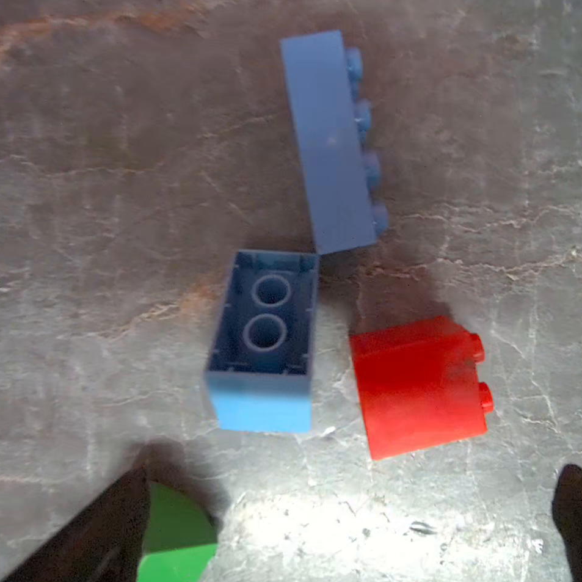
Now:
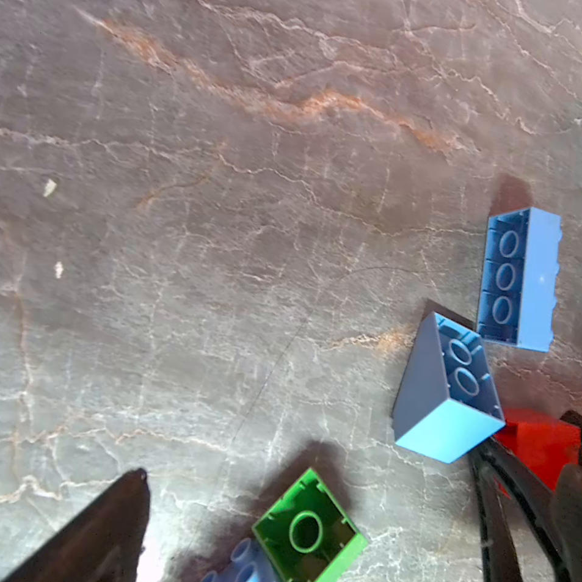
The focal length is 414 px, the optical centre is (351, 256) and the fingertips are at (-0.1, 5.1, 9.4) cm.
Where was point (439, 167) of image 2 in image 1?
[191, 48]
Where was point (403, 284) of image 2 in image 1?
[191, 224]
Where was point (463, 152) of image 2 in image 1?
[221, 10]
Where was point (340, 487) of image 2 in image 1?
[188, 484]
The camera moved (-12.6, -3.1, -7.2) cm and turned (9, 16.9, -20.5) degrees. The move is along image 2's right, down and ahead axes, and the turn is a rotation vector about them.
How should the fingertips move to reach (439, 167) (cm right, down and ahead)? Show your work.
Match in image 1: (191, 48)
Lens distortion: small
With the camera's turn undone = (191, 48) rotated by (-9, -16.9, 20.5) degrees = (135, 35)
Disparity in x = 135 - 439 = -304 px
Pixels from centre = 135 - 351 = -216 px
Depth = (focal length * move right - pixels from centre * move ahead) / disparity = (414 * (-12.6) - (-216) * (-7.2)) / (-304) = (-5216.4 - 1555.2) / (-304) = -6771.6 / (-304) = 22.3 cm
Right of the camera: about 4.7 cm
Down from the camera: about -4.5 cm
From the fingertips = (right, down, depth) - fingertips = (4.7, -4.5, 22.3) - (-0.1, 5.1, 9.4) = (4.8, -9.6, 12.9) cm
Between the fingers? no
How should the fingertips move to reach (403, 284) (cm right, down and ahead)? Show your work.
Match in image 1: (191, 224)
Lens distortion: small
With the camera's turn undone = (191, 224) rotated by (-9, -16.9, 20.5) degrees = (48, 201)
Disparity in x = 48 - 403 = -355 px
Pixels from centre = 48 - 351 = -303 px
Depth = (focal length * move right - pixels from centre * move ahead) / disparity = (414 * (-12.6) - (-303) * (-7.2)) / (-355) = (-5216.4 - 2181.6) / (-355) = -7398 / (-355) = 20.8 cm
Right of the camera = (x - centre x) * depth / focal length = (403 - 351) * 20.8 / 414 = 2.6 cm
Down from the camera = (y - centre y) * depth / focal length = (284 - 256) * 20.8 / 414 = 1.4 cm
From the fingertips = (right, down, depth) - fingertips = (2.6, 1.4, 20.8) - (-0.1, 5.1, 9.4) = (2.7, -3.7, 11.4) cm
Between the fingers? no
